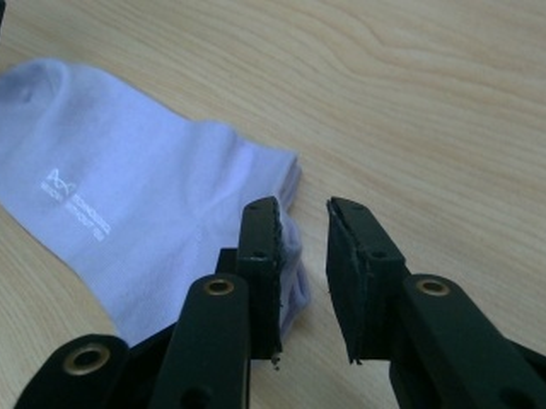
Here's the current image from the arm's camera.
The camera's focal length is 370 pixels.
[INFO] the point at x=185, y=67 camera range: 20 centimetres.
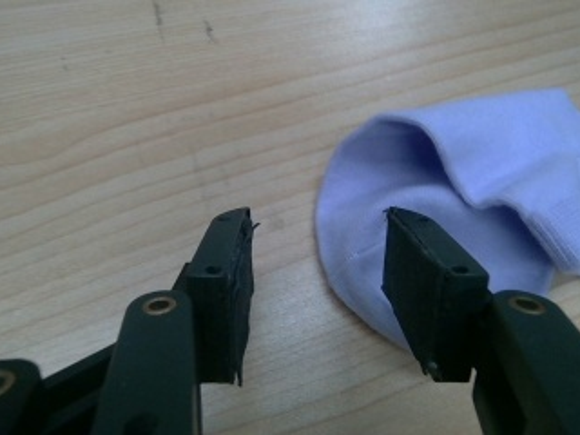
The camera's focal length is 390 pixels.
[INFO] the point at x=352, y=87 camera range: 17 centimetres.
